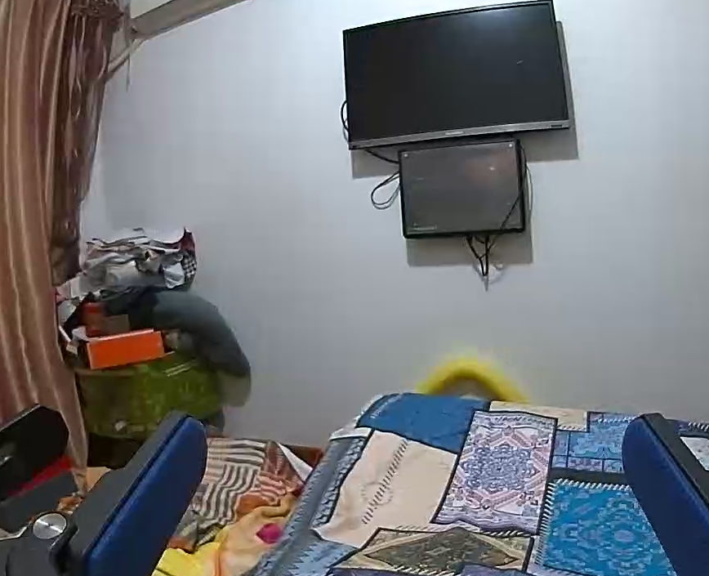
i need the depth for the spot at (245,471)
Approx. 120.1 centimeters
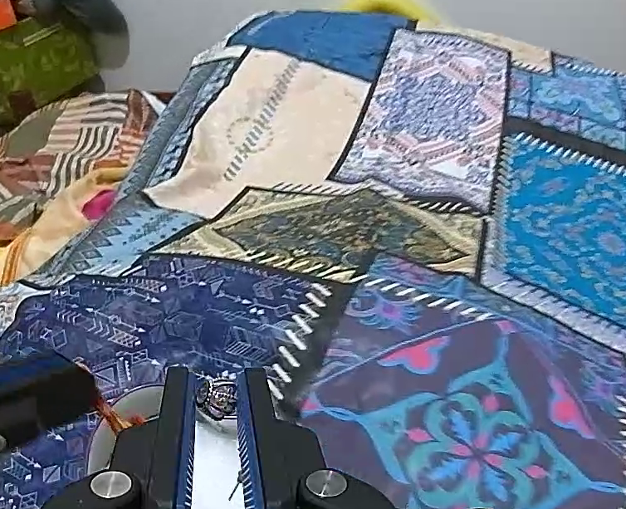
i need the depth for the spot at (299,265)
Approx. 32.6 centimeters
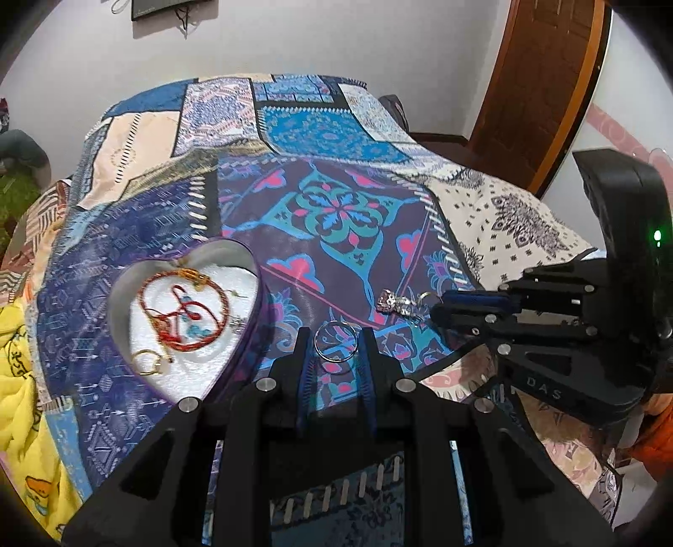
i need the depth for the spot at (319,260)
Approx. 17.7 centimeters
